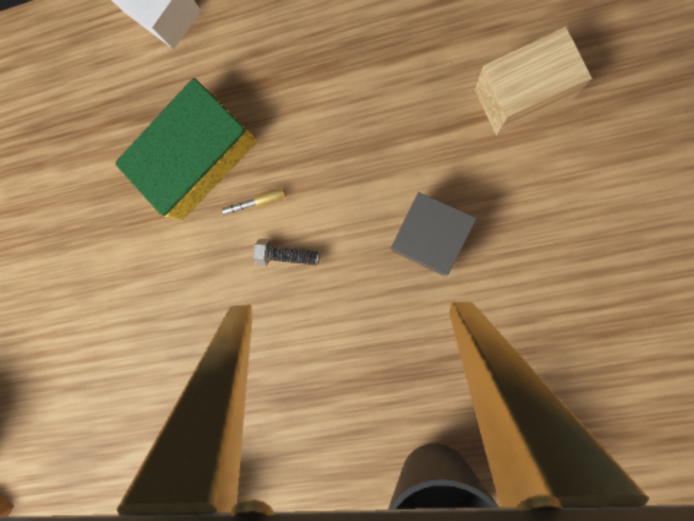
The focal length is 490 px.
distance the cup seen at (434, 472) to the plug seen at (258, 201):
9 inches
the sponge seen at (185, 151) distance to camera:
14 inches
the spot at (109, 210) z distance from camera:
16 inches
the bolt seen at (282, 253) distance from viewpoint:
15 inches
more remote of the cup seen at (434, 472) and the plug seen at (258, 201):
the plug
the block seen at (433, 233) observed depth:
13 inches
